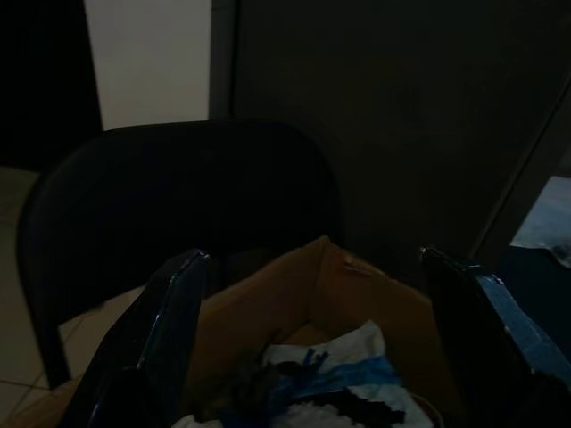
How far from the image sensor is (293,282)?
47.0 cm

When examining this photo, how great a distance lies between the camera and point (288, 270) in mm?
448

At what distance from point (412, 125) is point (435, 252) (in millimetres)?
499

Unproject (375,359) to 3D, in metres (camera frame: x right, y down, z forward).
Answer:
(0.102, 0.178, 0.437)

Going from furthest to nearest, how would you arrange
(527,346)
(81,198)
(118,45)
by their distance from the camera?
(118,45), (81,198), (527,346)

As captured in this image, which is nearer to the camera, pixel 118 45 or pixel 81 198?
pixel 81 198

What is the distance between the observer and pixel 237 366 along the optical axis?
444 millimetres

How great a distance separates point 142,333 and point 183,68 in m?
0.456

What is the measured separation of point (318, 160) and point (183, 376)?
461 millimetres

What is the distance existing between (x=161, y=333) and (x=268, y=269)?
0.348m

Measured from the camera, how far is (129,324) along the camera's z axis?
0.074m

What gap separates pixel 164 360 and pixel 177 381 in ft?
0.039

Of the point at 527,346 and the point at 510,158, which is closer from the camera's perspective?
the point at 527,346

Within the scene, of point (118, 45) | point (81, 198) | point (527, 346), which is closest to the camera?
point (527, 346)

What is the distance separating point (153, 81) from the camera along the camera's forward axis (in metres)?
0.474

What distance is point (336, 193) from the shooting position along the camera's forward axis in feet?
1.795

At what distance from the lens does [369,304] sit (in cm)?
49.3

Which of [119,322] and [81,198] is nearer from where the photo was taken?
[119,322]

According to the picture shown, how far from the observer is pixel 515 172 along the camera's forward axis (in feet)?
1.851

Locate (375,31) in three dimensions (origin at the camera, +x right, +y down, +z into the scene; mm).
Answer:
(118, -249, 506)

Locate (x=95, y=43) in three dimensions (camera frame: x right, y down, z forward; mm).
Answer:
(-242, -210, 454)

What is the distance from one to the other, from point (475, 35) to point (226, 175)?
37.8cm

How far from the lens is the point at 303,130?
0.583 metres
